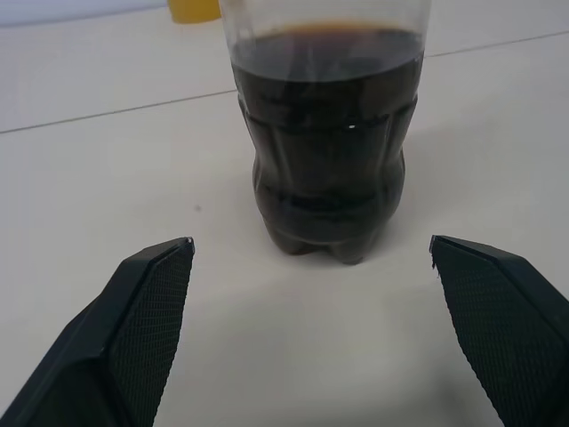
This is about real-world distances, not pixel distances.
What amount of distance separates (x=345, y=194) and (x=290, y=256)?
1.86 inches

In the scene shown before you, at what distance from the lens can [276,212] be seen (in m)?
0.14

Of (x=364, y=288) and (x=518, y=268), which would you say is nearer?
(x=518, y=268)

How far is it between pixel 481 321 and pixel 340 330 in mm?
59

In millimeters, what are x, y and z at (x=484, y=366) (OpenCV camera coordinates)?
(44, 34, 77)

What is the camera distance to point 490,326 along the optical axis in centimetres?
7.5

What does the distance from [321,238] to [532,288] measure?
0.252ft

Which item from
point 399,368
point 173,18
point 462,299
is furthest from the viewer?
point 173,18

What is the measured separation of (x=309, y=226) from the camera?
0.440 feet

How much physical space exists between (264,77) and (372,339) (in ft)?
0.31

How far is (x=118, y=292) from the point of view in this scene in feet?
0.22

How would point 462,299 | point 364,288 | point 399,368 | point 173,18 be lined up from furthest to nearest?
1. point 173,18
2. point 364,288
3. point 399,368
4. point 462,299

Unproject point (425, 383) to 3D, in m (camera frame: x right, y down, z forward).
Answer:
(0.041, 0.051, 0.103)

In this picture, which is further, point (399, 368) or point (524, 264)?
point (399, 368)

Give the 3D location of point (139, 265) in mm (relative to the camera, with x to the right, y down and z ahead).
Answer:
(-31, 11, 75)

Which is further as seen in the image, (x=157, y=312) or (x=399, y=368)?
(x=399, y=368)

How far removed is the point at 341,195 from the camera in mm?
127

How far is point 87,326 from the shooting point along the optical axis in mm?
60

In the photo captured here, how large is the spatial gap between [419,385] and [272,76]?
0.10 m

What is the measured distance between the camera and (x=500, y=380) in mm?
72

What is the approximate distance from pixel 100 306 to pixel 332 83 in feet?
0.26

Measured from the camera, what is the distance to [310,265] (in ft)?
0.51

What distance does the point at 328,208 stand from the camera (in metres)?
0.13
